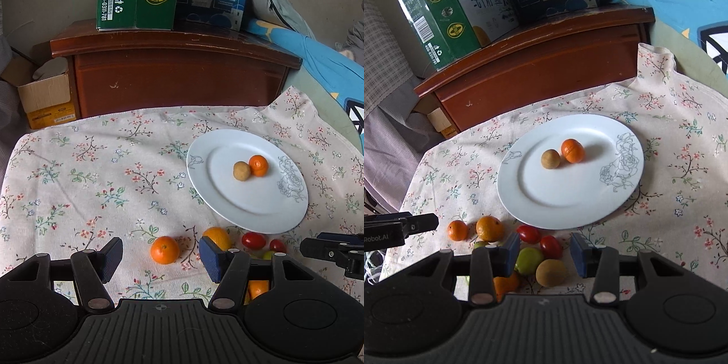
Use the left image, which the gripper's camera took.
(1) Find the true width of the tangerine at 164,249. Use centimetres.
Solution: Somewhere near 3.1 centimetres.
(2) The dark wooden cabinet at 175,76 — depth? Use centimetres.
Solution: Depth: 33.5 centimetres.
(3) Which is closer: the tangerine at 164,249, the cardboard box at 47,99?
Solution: The tangerine, it seems.
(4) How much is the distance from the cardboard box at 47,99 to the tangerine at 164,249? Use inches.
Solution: About 16.7 inches.
